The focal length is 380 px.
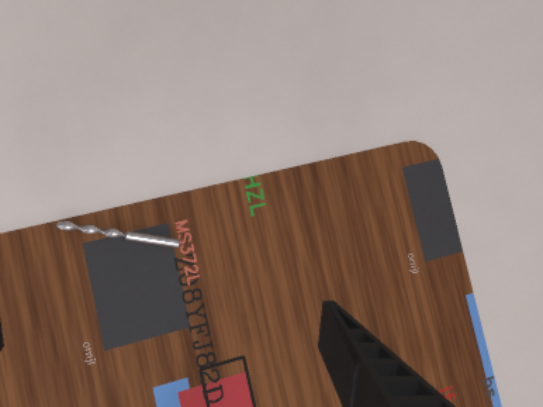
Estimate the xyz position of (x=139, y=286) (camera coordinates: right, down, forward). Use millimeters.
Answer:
(-61, 37, 170)

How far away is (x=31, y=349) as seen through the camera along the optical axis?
0.515 ft

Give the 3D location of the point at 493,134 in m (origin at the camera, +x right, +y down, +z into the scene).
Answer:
(0.113, -0.038, 0.222)

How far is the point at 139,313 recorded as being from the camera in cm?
17.0

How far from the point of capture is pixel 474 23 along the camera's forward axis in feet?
0.712

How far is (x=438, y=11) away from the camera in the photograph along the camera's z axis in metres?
0.210

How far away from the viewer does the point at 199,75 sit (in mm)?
173

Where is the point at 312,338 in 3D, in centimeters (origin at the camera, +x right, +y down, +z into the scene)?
(1.7, 6.3, 19.6)

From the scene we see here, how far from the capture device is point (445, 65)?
8.37 inches

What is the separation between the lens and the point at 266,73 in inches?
7.23

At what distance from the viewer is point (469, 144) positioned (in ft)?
0.716

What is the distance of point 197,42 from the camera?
0.172 metres
